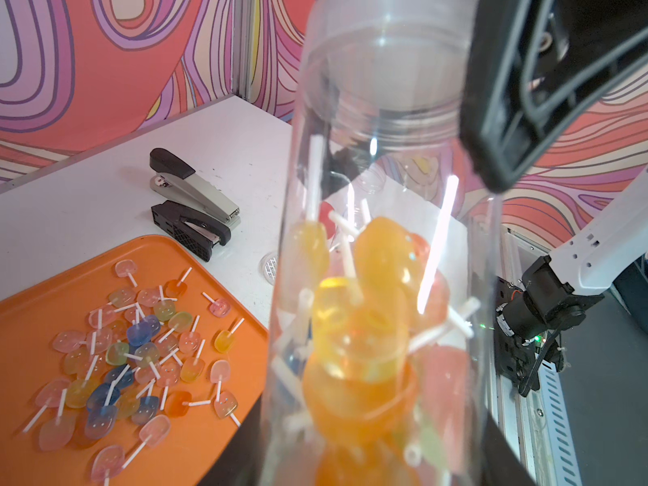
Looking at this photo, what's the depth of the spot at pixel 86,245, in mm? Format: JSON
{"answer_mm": 372}
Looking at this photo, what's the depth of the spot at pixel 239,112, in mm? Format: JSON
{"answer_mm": 677}
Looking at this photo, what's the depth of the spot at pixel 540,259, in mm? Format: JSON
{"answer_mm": 375}
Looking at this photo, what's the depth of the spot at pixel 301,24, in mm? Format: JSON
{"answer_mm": 623}
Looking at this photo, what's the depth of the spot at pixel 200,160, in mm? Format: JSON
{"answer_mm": 530}
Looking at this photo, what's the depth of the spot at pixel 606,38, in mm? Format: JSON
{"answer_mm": 61}
